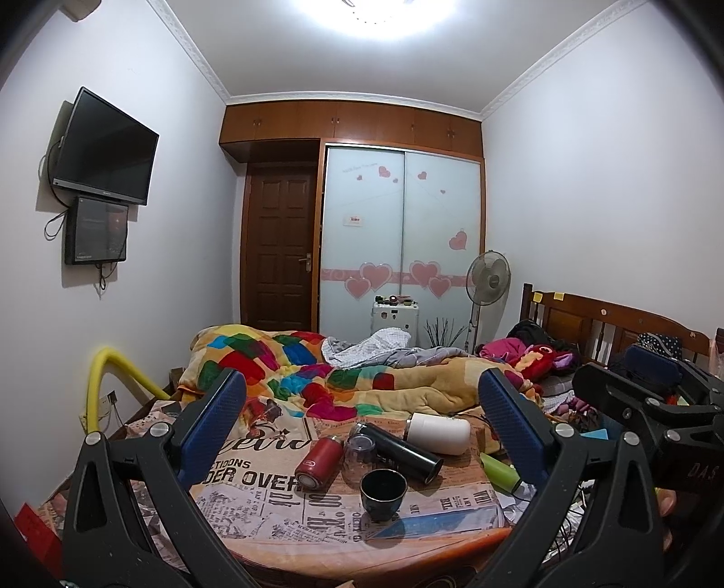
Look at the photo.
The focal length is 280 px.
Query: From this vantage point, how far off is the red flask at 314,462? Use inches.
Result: It's 17.0 in away.
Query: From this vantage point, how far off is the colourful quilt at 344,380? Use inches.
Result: It's 41.2 in away.
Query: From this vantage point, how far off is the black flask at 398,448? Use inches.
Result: It's 19.0 in away.
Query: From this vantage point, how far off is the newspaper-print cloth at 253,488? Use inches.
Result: It's 15.8 in away.
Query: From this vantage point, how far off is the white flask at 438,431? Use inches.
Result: It's 20.2 in away.
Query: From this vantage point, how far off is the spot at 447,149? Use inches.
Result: It's 91.0 in away.
